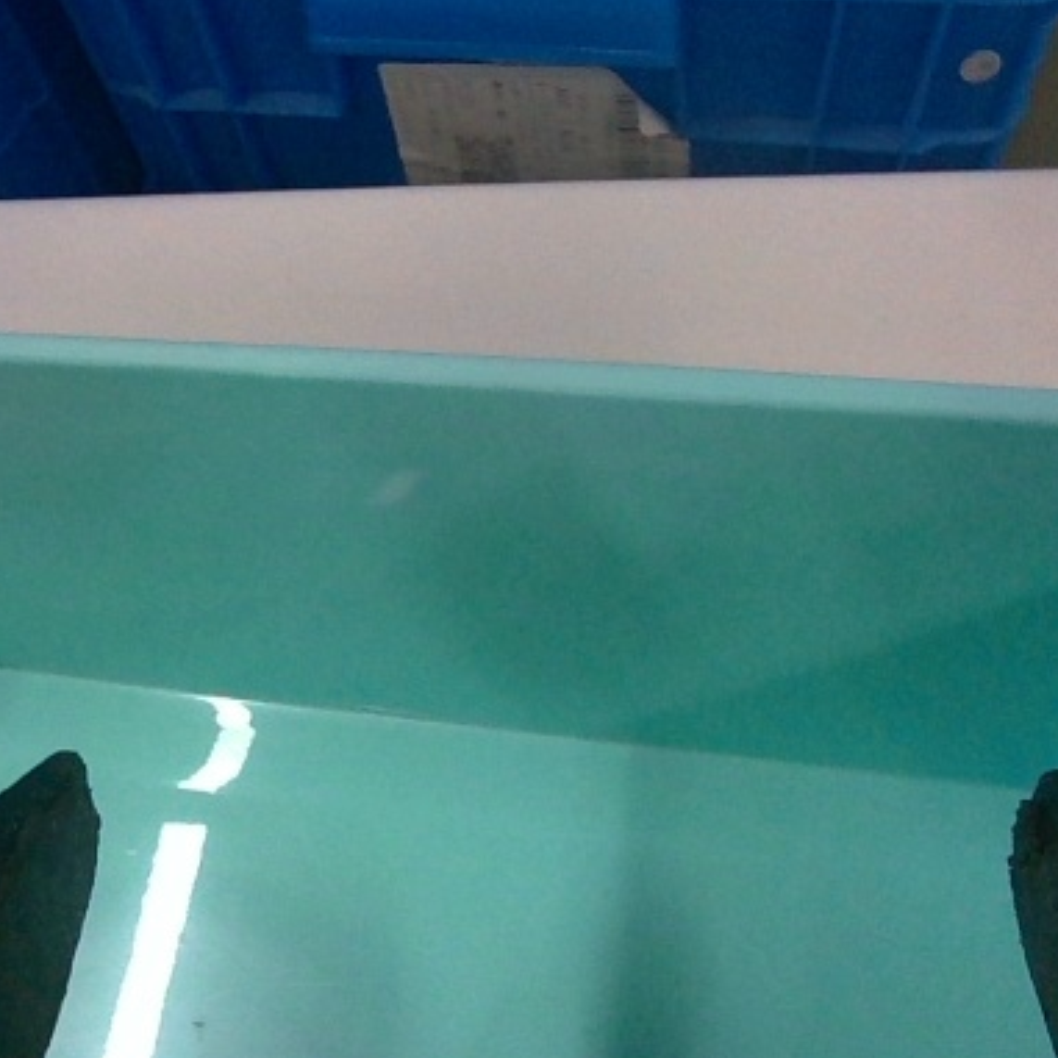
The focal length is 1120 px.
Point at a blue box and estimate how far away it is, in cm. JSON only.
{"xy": [815, 20], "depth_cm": 29.7}
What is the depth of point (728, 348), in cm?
26.4
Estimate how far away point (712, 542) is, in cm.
15.2
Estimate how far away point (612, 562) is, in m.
0.160
